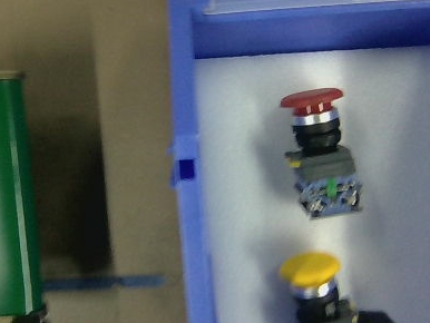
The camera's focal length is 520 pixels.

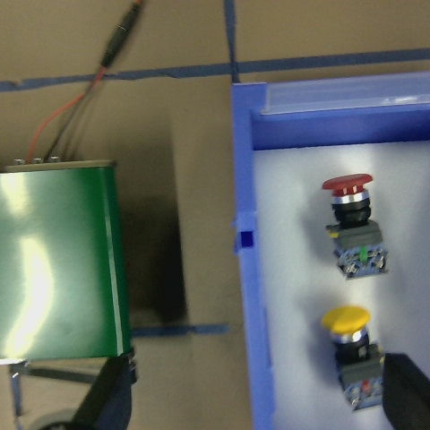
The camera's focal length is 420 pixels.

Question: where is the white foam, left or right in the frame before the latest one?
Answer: right

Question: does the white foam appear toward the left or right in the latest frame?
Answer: right

